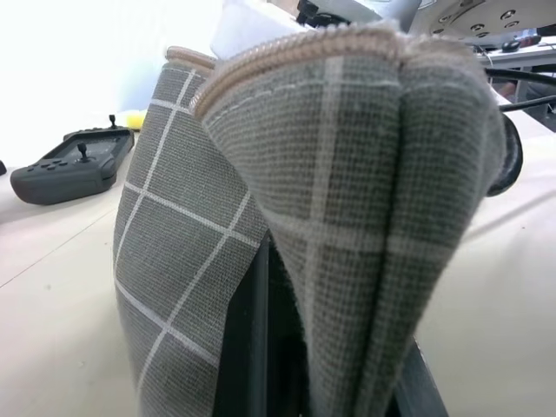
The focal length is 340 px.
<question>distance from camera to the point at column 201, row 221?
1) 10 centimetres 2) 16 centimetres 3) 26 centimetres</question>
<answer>1)</answer>
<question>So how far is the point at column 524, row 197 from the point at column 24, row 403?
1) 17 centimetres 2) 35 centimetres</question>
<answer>2)</answer>
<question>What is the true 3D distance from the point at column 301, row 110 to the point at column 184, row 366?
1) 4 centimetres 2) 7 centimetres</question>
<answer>2)</answer>
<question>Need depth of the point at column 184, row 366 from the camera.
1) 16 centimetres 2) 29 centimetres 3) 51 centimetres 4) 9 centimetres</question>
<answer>4)</answer>
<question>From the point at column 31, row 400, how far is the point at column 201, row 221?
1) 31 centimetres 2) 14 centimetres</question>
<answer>2)</answer>
